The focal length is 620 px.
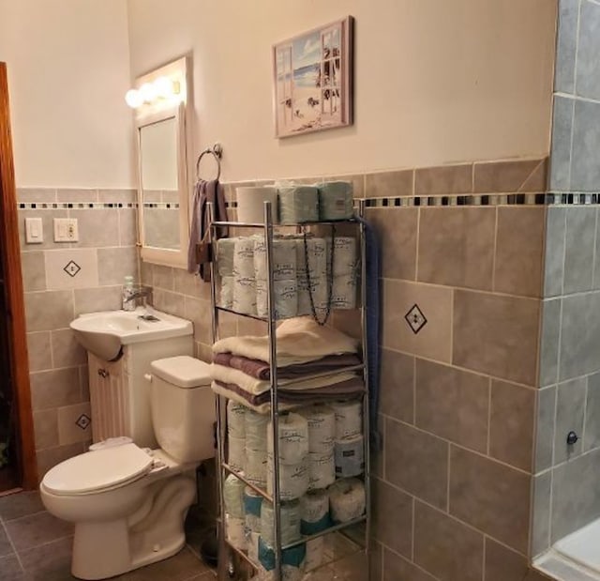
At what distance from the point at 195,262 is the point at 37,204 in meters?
1.27

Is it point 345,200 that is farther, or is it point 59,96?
point 59,96

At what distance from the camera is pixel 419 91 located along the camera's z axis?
5.28 ft

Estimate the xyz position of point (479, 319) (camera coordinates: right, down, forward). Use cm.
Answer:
(43, 7, 150)

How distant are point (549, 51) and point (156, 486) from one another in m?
2.09

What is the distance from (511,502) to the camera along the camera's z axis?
1.47 m

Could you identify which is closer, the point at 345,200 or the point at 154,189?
the point at 345,200

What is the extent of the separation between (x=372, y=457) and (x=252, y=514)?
0.40m

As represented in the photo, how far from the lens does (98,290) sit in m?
3.12

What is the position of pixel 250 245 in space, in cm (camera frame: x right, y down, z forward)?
(-14, -13, 174)

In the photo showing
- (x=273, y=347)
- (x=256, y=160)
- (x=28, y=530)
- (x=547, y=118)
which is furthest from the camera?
(x=28, y=530)

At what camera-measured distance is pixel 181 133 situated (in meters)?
2.67

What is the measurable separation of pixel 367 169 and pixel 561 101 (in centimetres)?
59

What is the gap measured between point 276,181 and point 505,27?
3.17 feet

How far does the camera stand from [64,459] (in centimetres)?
312

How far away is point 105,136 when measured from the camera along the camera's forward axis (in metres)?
3.06

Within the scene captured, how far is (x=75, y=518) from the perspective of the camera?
7.38 feet

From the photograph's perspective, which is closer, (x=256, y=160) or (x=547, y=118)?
(x=547, y=118)

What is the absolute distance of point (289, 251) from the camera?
1.68 meters

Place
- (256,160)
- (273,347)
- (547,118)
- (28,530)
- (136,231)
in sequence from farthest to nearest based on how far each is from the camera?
1. (136,231)
2. (28,530)
3. (256,160)
4. (273,347)
5. (547,118)

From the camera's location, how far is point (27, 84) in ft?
9.32

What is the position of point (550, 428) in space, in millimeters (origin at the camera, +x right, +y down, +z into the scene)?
(584, 321, 1447)

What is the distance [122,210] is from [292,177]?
4.55 feet
